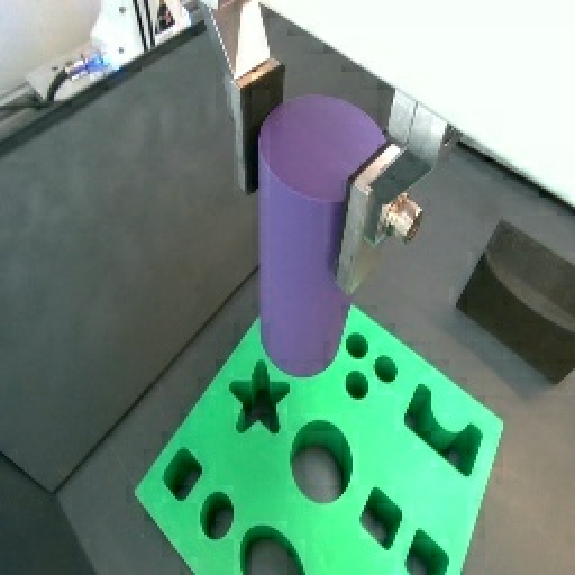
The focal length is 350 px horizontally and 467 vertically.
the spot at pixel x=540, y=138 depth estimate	6.2 cm
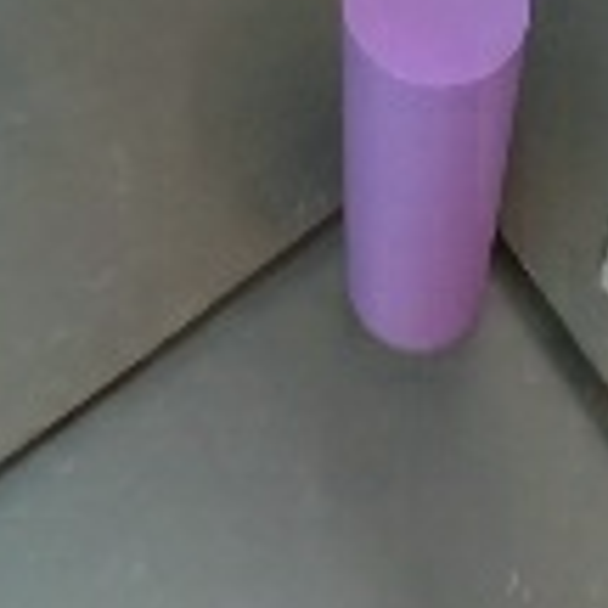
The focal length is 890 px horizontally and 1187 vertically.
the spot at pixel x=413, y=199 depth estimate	24.5 cm
